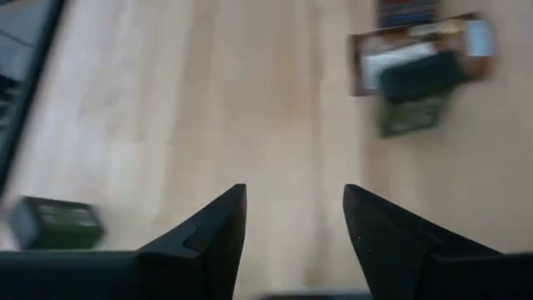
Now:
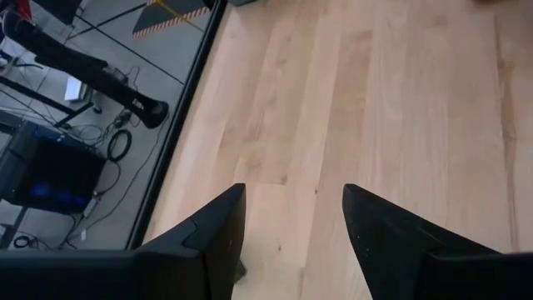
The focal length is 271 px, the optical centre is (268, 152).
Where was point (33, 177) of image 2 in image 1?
out of view
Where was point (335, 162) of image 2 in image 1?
[186, 113]
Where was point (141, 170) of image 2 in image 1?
hidden
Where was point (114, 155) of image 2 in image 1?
out of view
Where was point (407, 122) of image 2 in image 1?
[246, 69]
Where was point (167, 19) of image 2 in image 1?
out of view
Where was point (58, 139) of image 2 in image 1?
out of view
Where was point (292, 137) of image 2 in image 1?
[149, 94]
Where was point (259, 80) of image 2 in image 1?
[118, 41]
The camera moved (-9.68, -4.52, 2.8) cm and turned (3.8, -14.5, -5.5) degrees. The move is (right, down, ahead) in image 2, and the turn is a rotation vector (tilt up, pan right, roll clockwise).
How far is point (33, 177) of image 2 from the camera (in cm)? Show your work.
Same point in image 1: out of view, so can't triangulate
Depth by eye ≈ 184.6 cm
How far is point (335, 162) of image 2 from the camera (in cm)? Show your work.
Same point in image 1: (186, 113)
Lens distortion: small
With the camera's turn undone = (186, 113) rotated by (-3.8, 14.5, 5.5) degrees = (260, 128)
Parallax in x = 260 - 335 = -75 px
Pixels from centre = 260 - 268 = -8 px
Depth = (focal length × move right - pixels from centre × move ahead) / parallax = (271 × (-9.68) - (-8) × 2.8) / (-75) = (-2623.28 - (-22.4)) / (-75) = -2600.88 / (-75) = 34.7 cm
